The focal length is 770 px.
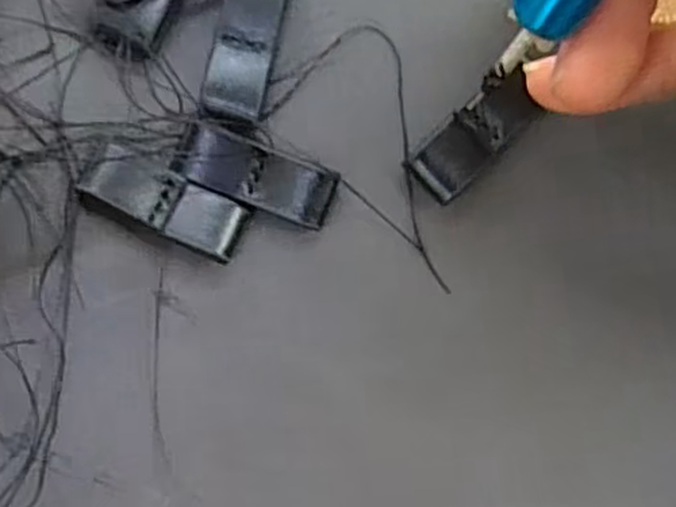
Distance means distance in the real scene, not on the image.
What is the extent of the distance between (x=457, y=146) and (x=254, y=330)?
4.8cm

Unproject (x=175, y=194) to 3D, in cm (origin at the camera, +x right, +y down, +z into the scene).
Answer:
(-2.9, -1.0, 13.3)

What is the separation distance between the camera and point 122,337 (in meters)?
0.134

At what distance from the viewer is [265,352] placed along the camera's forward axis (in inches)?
5.47

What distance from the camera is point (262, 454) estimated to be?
13.7 centimetres

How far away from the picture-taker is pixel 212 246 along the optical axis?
0.134m

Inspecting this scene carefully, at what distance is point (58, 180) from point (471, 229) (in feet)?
0.239

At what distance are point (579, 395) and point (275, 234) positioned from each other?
0.062 meters

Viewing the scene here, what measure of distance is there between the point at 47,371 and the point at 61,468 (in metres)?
0.017

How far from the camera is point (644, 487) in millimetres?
138

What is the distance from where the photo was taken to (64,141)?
132mm

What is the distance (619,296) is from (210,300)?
7.3cm

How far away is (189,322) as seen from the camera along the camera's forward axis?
138mm

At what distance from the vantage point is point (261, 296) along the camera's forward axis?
0.456 ft

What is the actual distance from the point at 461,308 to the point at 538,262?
0.052 feet

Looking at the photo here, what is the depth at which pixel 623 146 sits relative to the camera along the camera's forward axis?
13.4cm

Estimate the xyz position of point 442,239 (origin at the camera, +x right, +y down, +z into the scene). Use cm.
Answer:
(1.8, -0.2, 13.8)

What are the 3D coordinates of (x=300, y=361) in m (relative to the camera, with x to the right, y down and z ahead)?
(-0.007, 0.020, 0.139)
